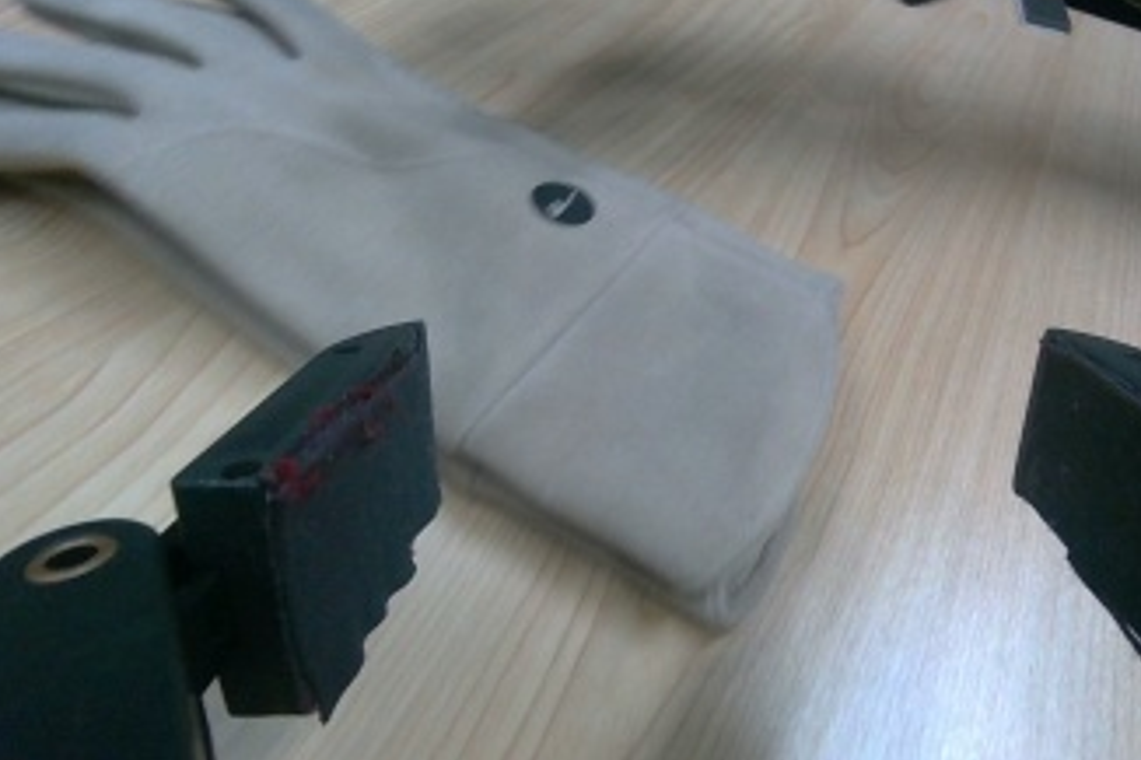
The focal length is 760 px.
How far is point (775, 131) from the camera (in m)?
0.258
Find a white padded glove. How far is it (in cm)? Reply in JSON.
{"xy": [635, 337], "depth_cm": 16.3}
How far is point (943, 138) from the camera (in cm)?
26.8
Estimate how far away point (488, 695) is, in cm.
13.1
